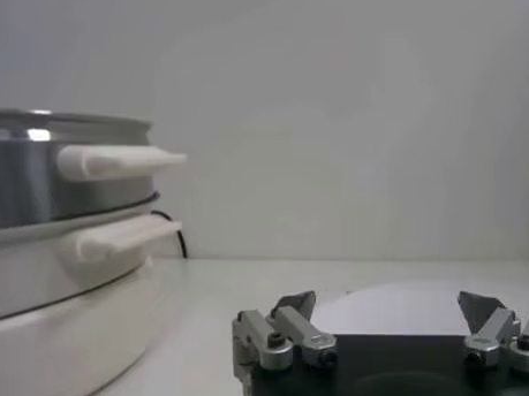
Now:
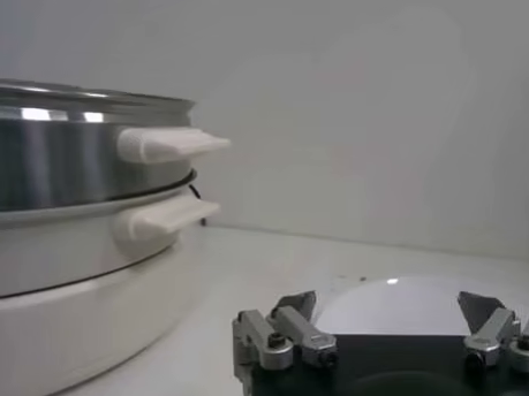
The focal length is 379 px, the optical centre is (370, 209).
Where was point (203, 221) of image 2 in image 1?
[183, 253]
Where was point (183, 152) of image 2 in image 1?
[129, 164]
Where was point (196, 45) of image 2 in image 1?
[161, 77]
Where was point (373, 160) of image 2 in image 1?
[351, 171]
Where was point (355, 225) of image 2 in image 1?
[340, 239]
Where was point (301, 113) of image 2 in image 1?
[272, 132]
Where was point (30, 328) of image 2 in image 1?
out of view
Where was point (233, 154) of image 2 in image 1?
[208, 181]
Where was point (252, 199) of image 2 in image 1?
[233, 225]
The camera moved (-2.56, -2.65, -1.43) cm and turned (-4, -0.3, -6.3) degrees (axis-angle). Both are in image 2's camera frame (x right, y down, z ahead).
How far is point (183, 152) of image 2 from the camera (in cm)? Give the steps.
Match in image 1: (129, 164)
Lens distortion: small
Corrected for the turn = (129, 164) rotated by (4, 0.3, 6.3) degrees = (137, 111)
Shift in x = 137 - 183 = -46 px
Pixels from centre = 137 - 370 = -233 px
Depth = (focal length · move right - pixels from centre · move ahead) / shift = (379 · (-2.56) - (-233) · (-1.43)) / (-46) = (-970.24 - 333.19) / (-46) = -1303.43 / (-46) = 28.3 cm
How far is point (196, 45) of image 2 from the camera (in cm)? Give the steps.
Match in image 1: (161, 77)
Lens distortion: small
Corrected for the turn = (161, 77) rotated by (4, 0.3, 6.3) degrees = (175, 24)
Shift in x = 175 - 196 = -21 px
Pixels from centre = 175 - 370 = -195 px
Depth = (focal length · move right - pixels from centre · move ahead) / shift = (379 · (-2.56) - (-195) · (-1.43)) / (-21) = (-970.24 - 278.85) / (-21) = -1249.09 / (-21) = 59.5 cm
